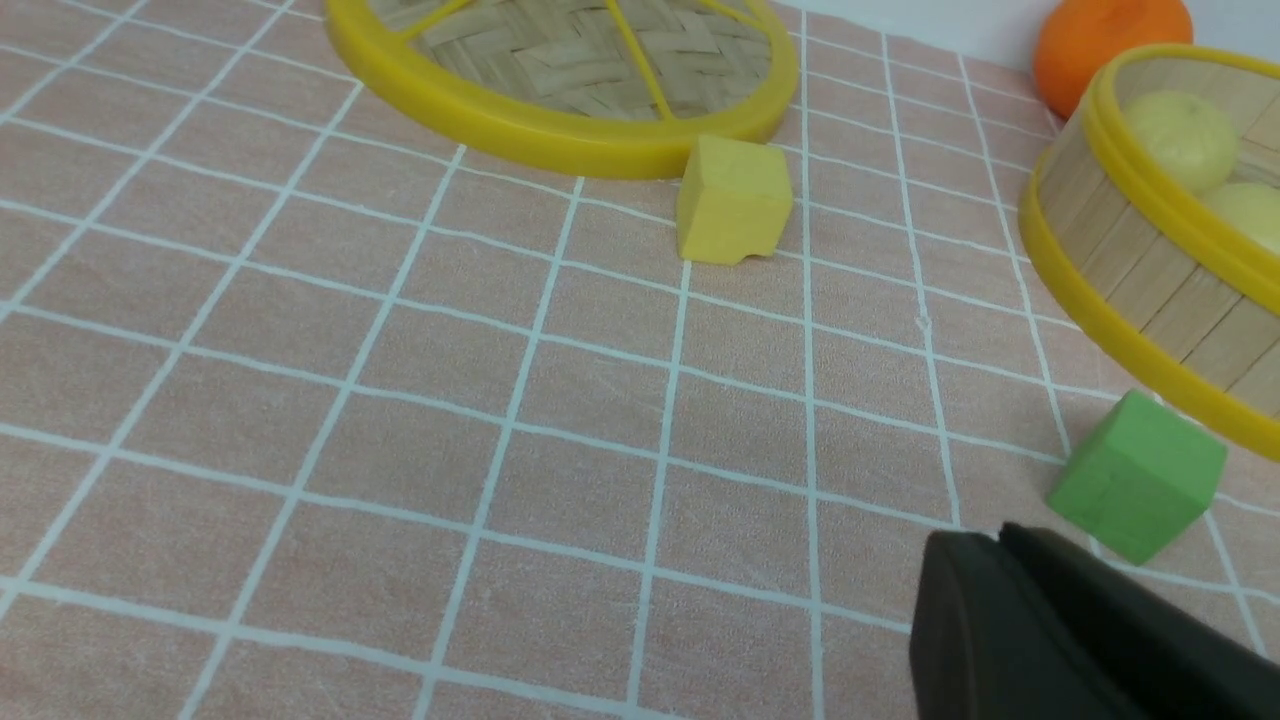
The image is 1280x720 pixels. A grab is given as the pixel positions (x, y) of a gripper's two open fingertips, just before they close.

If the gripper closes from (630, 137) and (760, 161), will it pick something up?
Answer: No

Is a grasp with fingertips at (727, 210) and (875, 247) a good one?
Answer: No

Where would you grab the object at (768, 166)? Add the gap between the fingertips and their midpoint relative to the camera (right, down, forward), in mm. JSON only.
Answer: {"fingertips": [[651, 208], [791, 230]], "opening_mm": 57, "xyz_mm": [30, -59, 352]}

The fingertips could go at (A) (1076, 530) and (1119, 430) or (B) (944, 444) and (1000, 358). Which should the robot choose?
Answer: A

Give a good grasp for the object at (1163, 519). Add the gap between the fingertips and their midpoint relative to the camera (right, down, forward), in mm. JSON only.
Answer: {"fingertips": [[1040, 438], [1199, 545]], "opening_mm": 58, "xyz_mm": [157, 40, 302]}

